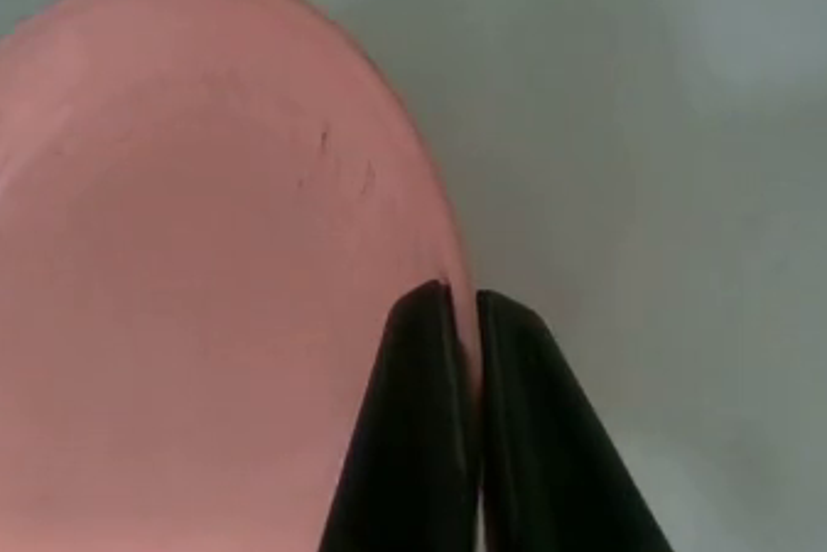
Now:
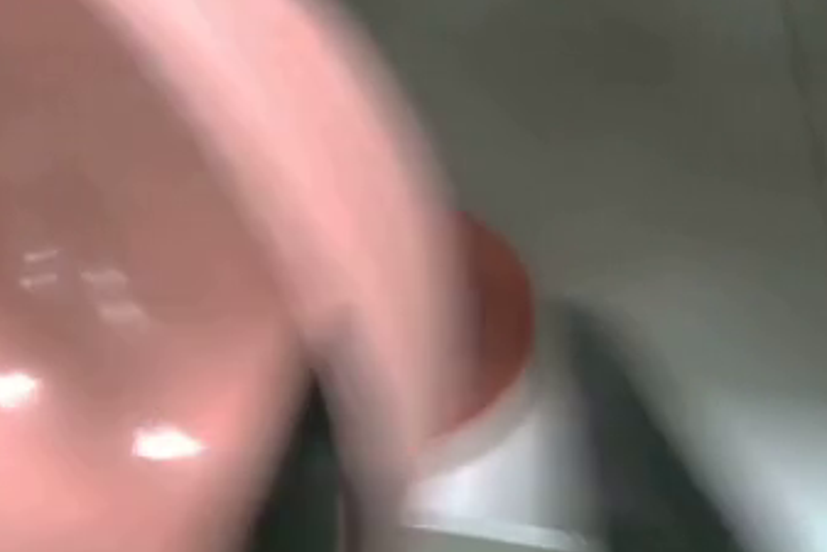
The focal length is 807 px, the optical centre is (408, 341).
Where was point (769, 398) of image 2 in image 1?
out of view
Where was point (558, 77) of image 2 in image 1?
out of view
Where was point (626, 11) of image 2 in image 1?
out of view
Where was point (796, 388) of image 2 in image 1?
out of view
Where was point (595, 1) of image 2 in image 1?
out of view
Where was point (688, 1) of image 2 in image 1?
out of view
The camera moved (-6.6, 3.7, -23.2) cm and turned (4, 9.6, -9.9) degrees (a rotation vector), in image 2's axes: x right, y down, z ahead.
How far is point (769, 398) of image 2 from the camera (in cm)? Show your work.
Match in image 1: out of view, so can't triangulate
Depth: about 36.5 cm
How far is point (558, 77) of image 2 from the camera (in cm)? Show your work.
Match in image 1: out of view, so can't triangulate
Depth: about 56.0 cm
